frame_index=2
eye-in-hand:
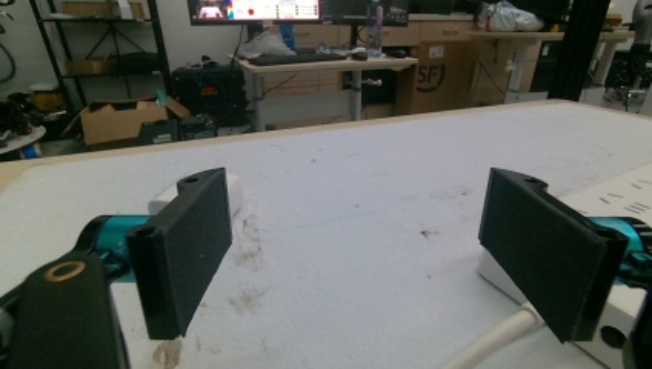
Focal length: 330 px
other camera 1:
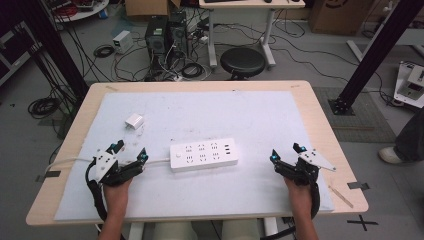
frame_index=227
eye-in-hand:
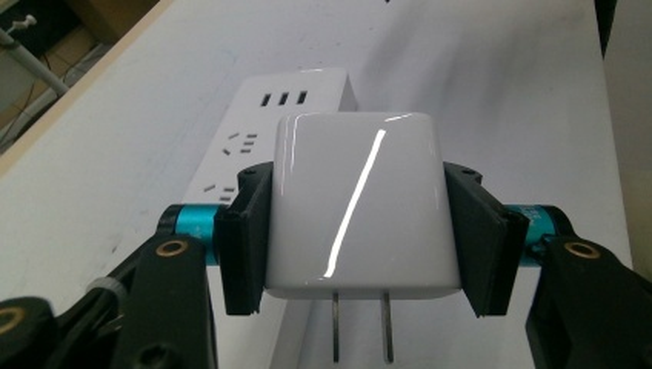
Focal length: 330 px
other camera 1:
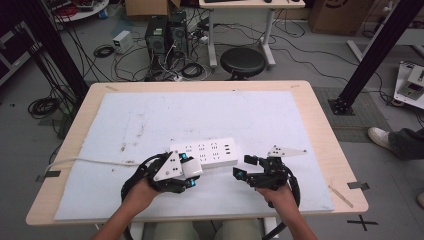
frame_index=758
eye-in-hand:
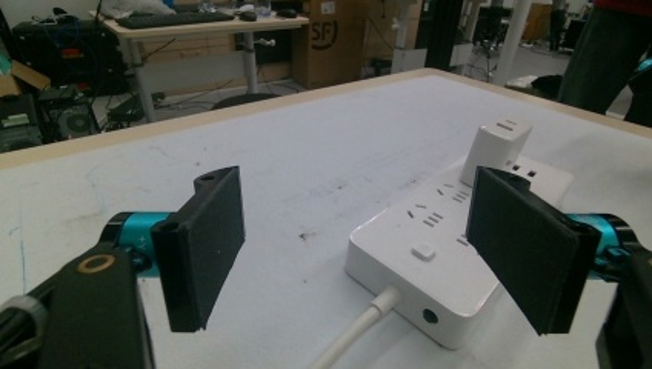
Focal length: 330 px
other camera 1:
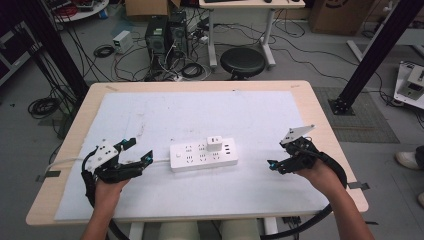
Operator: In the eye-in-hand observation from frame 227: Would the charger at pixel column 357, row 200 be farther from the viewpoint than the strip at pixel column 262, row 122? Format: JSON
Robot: {"result": false}
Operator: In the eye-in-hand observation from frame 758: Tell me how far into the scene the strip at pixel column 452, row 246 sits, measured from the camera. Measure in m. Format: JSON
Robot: {"result_m": 0.21}
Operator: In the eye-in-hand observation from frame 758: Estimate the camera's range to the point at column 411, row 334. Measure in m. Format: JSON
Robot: {"result_m": 0.19}
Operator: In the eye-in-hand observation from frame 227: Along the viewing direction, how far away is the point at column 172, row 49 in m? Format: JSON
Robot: {"result_m": 0.40}
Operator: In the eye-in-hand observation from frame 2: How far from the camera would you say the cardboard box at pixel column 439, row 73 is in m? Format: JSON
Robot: {"result_m": 2.57}
